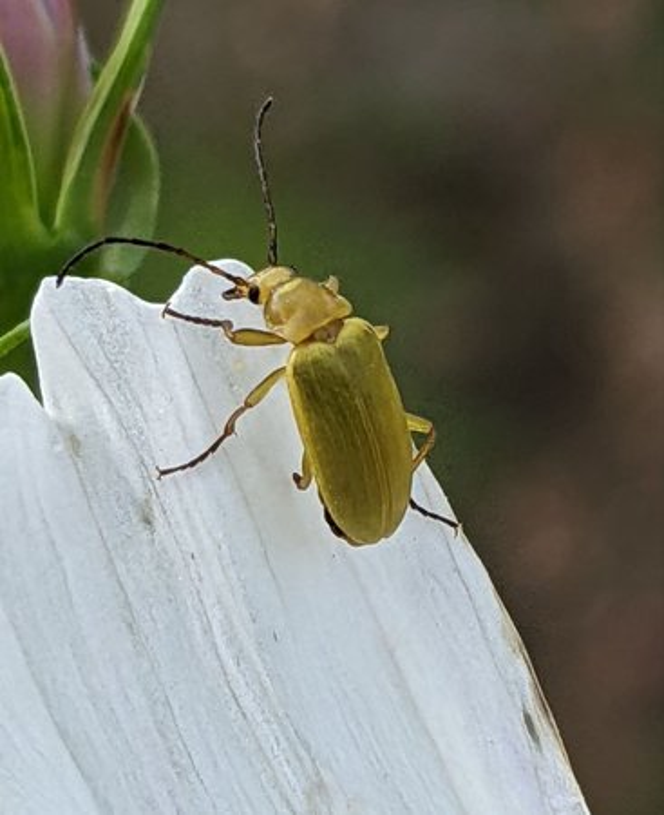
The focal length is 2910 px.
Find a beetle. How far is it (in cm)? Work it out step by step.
Location: (321, 388)
Opposite edges: (256, 120), (455, 529)
Apparent span = sqrt((455 - 256)**2 + (529 - 120)**2) = 455 px
Real span ~ 1.2 cm
Depth = focal length * real span / apparent span = 2910 * 1.2 / 455 = 7.7 cm
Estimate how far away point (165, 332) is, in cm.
6.7
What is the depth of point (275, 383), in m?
0.072
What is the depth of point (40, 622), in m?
0.063
